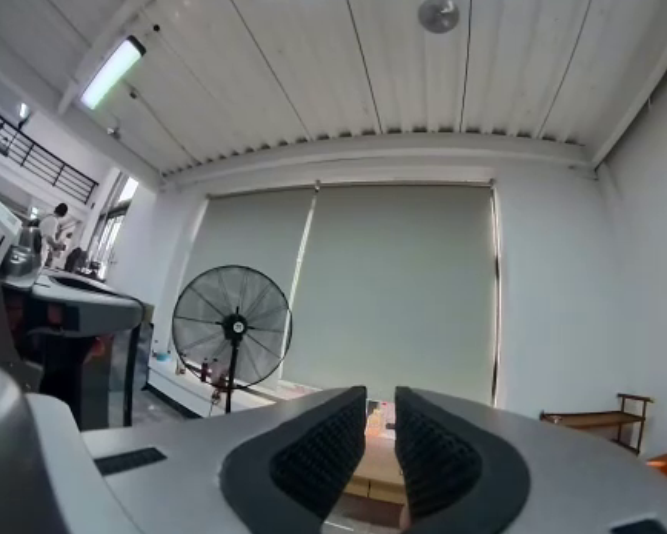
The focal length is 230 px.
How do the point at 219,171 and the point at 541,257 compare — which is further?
the point at 219,171

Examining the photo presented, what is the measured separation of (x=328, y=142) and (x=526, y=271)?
2101 mm

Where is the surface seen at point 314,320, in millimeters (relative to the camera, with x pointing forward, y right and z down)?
(1958, -170, 456)

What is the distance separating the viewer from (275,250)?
2.34 m

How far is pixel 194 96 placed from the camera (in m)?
1.88

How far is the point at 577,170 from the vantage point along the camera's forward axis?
127.5 centimetres

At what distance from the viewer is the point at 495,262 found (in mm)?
1548

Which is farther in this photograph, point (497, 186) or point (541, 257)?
point (497, 186)

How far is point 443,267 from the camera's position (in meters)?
1.70

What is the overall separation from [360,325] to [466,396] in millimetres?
979

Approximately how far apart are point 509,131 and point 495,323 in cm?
167.7

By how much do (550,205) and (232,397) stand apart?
10.462 feet

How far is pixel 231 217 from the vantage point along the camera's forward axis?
274.6 centimetres

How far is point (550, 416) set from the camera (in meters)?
0.92

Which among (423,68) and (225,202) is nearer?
(423,68)

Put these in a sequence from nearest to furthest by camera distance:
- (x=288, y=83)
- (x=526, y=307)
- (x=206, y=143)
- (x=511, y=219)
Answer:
1. (x=526, y=307)
2. (x=511, y=219)
3. (x=288, y=83)
4. (x=206, y=143)

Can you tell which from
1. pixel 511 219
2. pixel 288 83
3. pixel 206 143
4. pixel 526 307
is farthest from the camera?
pixel 206 143

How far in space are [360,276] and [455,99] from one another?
1650 mm

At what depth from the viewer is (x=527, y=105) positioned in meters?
1.18

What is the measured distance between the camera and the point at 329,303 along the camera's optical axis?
1952 millimetres

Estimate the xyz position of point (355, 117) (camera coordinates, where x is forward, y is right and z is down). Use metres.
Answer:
(1.872, 0.156, -1.341)

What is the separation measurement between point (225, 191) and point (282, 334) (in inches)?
87.96

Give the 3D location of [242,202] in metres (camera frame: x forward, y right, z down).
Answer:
(2.751, -1.121, -0.773)
